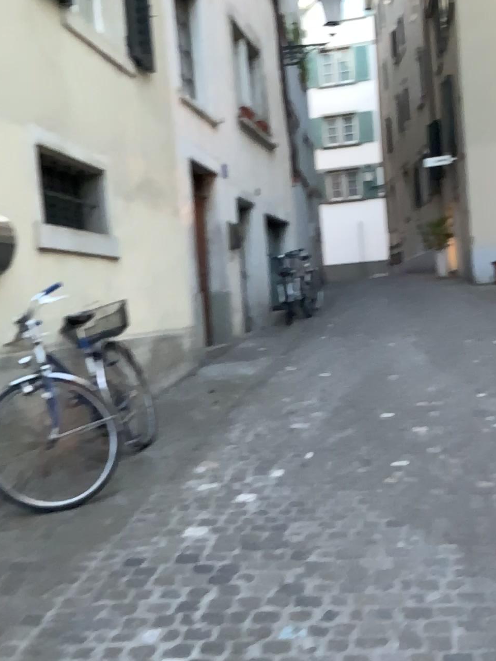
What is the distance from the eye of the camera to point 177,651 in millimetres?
2594

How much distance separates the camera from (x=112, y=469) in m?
4.48

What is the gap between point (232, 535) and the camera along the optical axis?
3.52 m

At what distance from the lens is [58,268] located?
16.4 ft

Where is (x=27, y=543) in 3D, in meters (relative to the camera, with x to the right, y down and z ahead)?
(-0.95, 0.91, 3.60)

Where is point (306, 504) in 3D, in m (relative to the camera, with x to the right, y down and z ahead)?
(0.27, 0.80, 3.82)

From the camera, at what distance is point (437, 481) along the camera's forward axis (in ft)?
13.1

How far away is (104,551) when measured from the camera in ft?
11.3

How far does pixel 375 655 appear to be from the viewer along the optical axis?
246cm

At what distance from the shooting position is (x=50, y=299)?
457 cm

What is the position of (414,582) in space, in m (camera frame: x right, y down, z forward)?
(0.59, 0.89, 2.93)

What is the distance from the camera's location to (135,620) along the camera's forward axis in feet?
9.30
